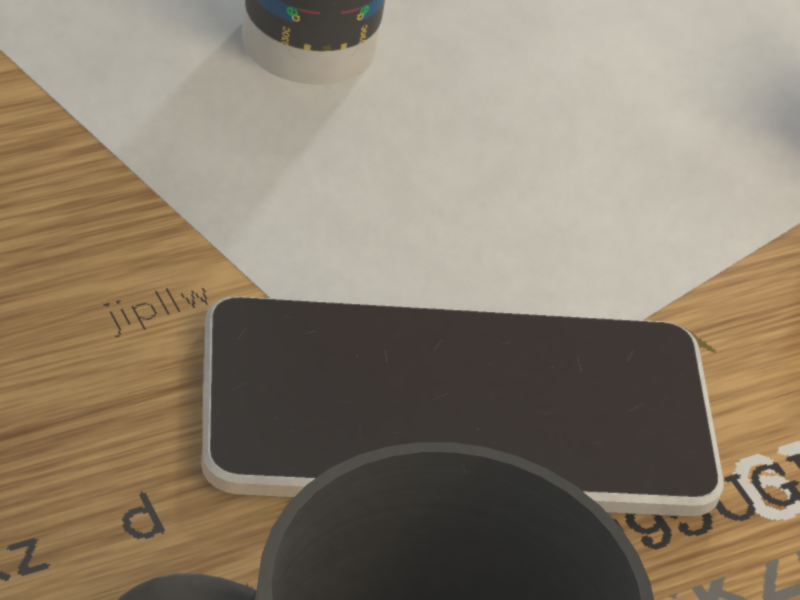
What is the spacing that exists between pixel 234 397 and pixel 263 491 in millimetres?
33

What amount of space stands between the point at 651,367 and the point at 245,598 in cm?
22.6

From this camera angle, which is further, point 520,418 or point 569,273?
point 569,273

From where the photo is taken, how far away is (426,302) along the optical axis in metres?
0.722

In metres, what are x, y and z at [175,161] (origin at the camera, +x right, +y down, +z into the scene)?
(-0.074, -0.046, 0.752)

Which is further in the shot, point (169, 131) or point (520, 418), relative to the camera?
point (169, 131)

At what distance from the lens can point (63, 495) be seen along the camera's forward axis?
0.649 meters

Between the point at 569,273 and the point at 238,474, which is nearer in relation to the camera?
the point at 238,474

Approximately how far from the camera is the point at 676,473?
67.5cm

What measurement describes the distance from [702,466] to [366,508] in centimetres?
17.1

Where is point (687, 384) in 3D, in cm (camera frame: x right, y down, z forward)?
(8.8, 2.6, 70.1)

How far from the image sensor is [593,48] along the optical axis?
82.3cm

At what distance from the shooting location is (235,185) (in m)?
0.748

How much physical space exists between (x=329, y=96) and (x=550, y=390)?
0.499 feet

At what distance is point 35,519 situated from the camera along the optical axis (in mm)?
642

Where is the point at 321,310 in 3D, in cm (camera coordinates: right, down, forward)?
(-2.4, 0.3, 70.2)

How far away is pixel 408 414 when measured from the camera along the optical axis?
2.221ft

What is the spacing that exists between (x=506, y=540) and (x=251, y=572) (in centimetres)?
11.4

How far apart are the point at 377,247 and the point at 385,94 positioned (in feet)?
0.250

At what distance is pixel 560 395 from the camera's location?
69.1cm

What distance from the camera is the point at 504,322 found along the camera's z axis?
2.326 ft
